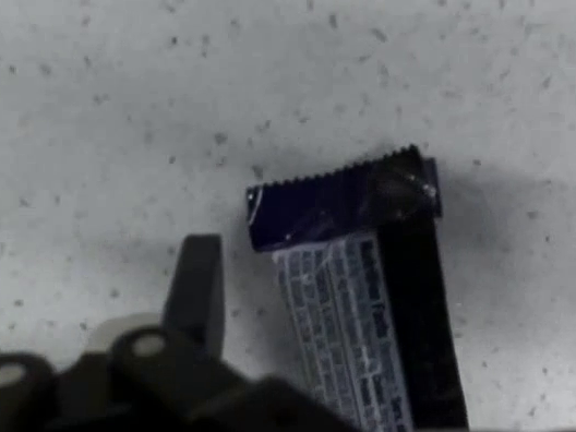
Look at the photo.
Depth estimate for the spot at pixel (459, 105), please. approximately 17.9 cm
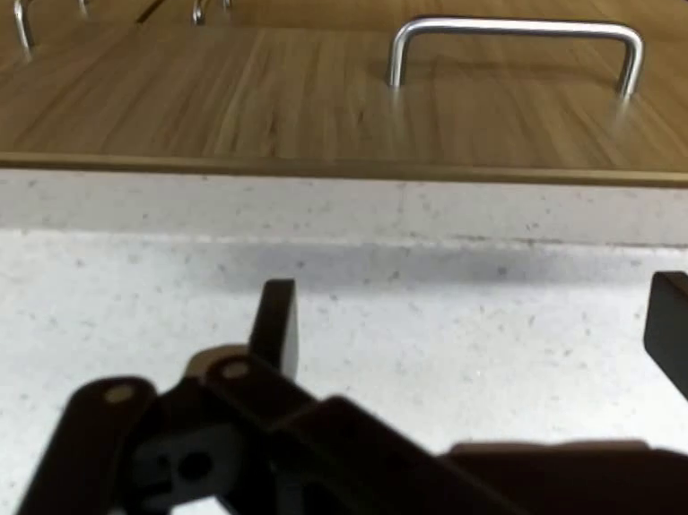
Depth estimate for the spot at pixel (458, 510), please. approximately 7.5 cm
